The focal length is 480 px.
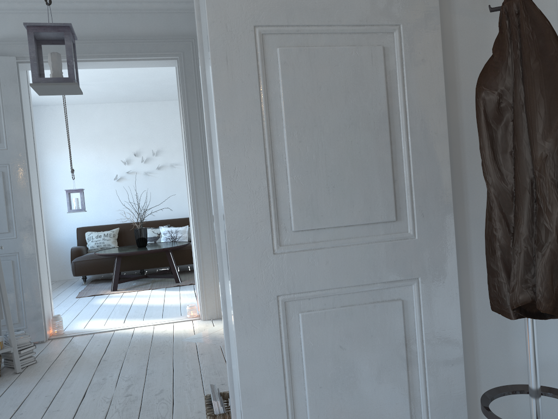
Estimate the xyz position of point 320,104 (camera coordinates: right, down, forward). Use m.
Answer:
(0.11, -0.31, 1.31)

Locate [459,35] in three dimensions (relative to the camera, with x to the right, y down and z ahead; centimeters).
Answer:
(56, -56, 149)

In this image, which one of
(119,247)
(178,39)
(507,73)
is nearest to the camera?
(507,73)

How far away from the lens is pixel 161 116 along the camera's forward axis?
8.09 metres

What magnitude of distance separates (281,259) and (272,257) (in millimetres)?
27

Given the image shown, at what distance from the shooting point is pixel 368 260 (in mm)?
1355

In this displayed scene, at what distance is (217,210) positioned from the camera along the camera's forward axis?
1620 mm

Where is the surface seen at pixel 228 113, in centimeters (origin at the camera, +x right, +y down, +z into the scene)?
(-13, -27, 126)

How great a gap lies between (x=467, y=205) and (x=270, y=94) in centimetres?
71

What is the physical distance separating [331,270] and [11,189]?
348cm

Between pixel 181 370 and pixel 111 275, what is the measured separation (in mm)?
5268

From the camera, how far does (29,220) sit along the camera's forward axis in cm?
395

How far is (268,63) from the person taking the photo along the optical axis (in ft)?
4.23

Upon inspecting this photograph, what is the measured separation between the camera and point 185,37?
4213 mm

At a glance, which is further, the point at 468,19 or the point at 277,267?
the point at 468,19

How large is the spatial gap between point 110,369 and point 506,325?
8.35 feet

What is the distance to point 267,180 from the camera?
129 cm

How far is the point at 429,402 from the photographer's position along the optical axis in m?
1.40

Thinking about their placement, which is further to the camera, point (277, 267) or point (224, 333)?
point (224, 333)

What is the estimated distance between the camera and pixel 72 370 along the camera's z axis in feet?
10.6

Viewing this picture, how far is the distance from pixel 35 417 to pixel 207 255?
202 centimetres

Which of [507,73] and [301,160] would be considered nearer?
[507,73]

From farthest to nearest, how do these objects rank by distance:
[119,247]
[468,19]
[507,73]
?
[119,247]
[468,19]
[507,73]
